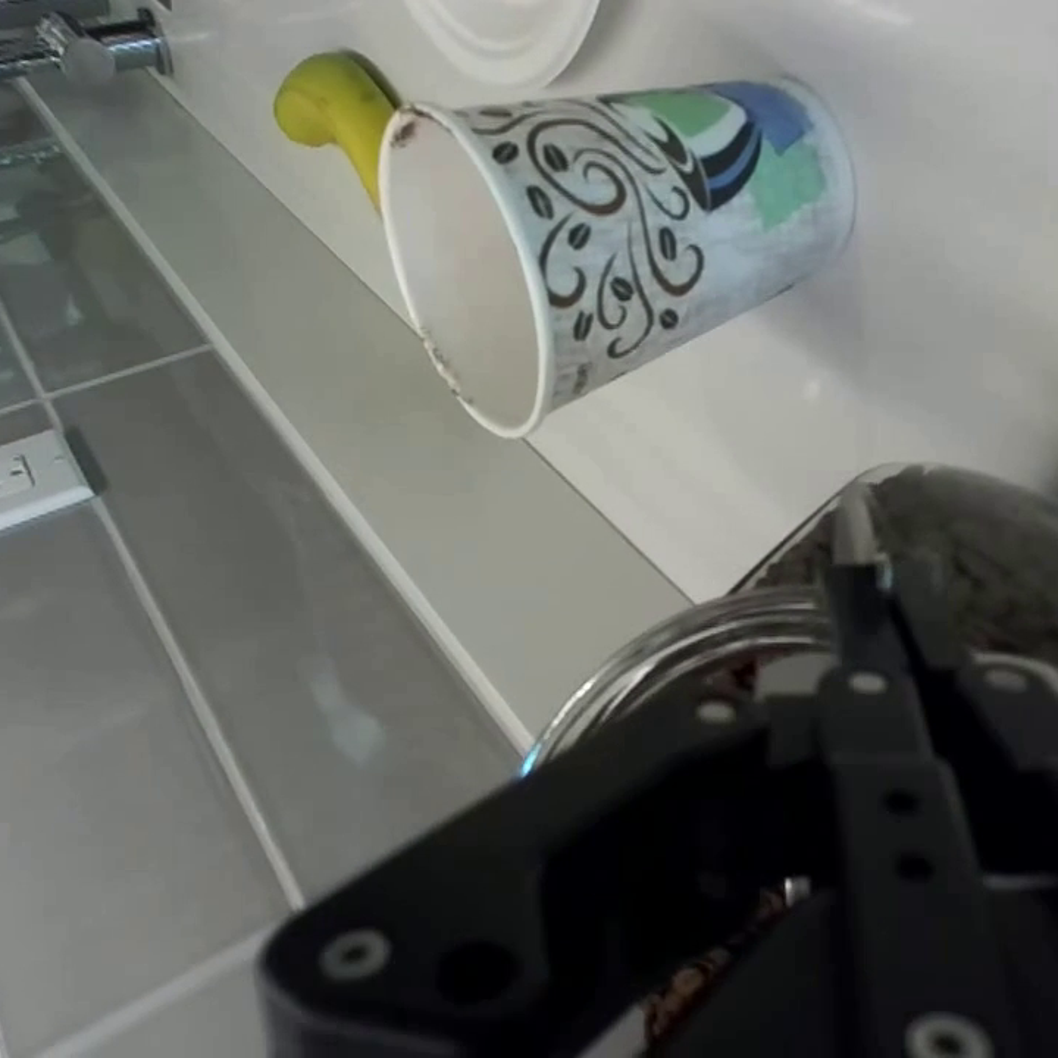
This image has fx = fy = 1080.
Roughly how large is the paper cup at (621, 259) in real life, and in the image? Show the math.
Physical size ≈ 13.0 cm
Endpoints: (399, 275), (843, 244)
Size in pixels = √((843 − 399)² + (275 − 244)²) = 445 px
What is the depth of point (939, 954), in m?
0.076
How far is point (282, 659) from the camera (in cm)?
48.5
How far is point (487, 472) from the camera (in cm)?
56.6
